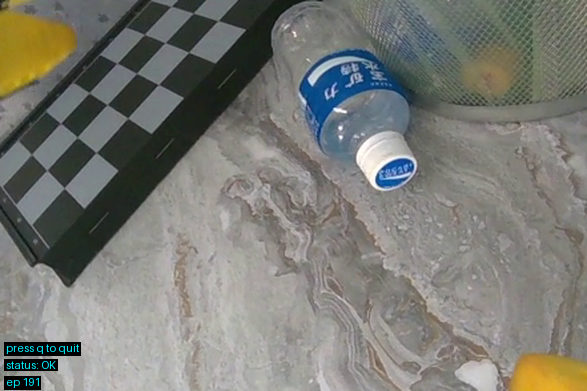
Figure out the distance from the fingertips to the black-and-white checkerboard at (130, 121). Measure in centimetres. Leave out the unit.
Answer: 37.4
